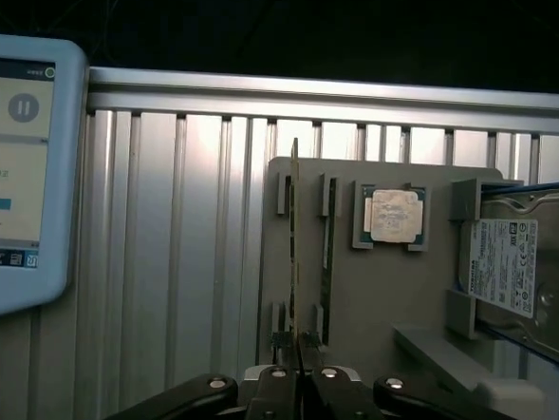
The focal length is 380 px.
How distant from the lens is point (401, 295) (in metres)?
0.33

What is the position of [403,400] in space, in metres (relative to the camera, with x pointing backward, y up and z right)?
(-0.093, -0.048, 0.031)

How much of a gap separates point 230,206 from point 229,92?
0.331 ft

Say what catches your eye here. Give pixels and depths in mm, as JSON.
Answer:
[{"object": "square silver processor chip", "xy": [390, 217], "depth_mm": 313}, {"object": "labelled metal hard drive", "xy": [516, 265], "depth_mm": 248}, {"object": "ribbed aluminium table", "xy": [190, 253], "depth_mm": 325}, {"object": "flat grey plastic holder tray", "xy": [388, 310], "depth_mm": 324}]

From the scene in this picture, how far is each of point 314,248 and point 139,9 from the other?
3.833 ft

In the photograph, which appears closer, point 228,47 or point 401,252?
point 401,252

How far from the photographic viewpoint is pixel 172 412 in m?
0.08

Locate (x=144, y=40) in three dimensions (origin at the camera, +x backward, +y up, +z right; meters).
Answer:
(-1.152, 0.524, -0.417)

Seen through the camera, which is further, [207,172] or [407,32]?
[407,32]

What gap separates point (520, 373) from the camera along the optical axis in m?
0.34

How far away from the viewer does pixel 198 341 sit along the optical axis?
323 mm

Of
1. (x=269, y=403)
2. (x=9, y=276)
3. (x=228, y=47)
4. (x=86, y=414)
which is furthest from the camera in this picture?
(x=228, y=47)

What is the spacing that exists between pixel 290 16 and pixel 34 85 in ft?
3.36

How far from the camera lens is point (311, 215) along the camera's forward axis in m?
0.32

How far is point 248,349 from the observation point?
324mm

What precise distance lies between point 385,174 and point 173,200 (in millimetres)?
188

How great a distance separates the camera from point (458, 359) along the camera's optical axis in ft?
0.83

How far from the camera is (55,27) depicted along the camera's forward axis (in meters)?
1.16
